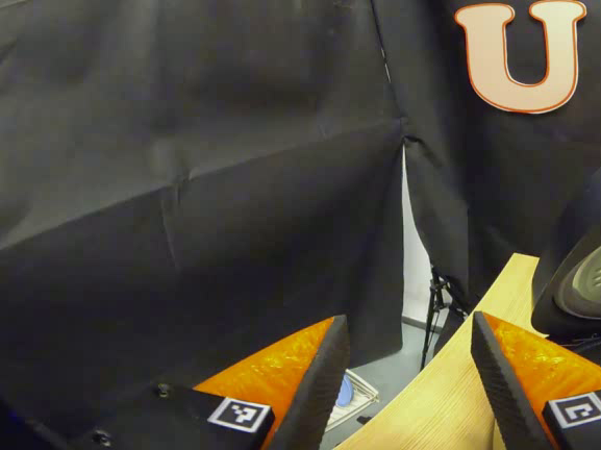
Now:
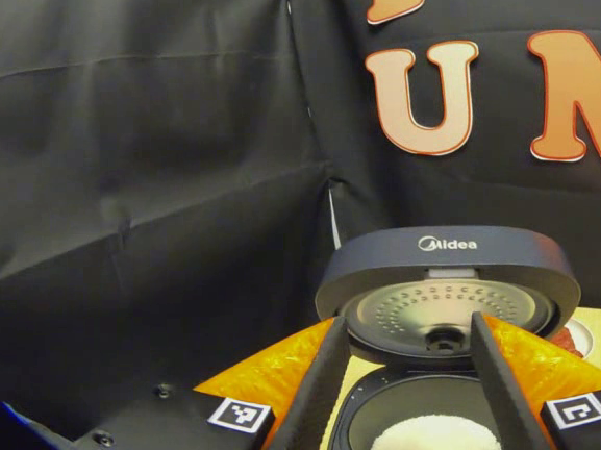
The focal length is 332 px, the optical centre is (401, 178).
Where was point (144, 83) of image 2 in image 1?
[215, 13]
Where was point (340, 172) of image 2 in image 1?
[416, 131]
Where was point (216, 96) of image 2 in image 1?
[294, 37]
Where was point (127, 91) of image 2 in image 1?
[195, 19]
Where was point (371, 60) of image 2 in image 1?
[462, 14]
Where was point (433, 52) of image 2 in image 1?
[537, 8]
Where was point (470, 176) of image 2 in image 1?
[569, 136]
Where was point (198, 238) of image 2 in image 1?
[269, 194]
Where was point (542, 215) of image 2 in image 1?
out of view
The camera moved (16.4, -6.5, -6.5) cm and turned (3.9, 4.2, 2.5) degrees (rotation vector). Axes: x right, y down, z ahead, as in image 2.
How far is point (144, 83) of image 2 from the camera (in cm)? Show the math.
Same point in image 1: (215, 13)
Lens distortion: too large to triangulate
Depth ≈ 53.3 cm
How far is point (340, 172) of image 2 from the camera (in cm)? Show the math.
Same point in image 1: (416, 131)
Lens distortion: too large to triangulate
Depth ≈ 105.9 cm
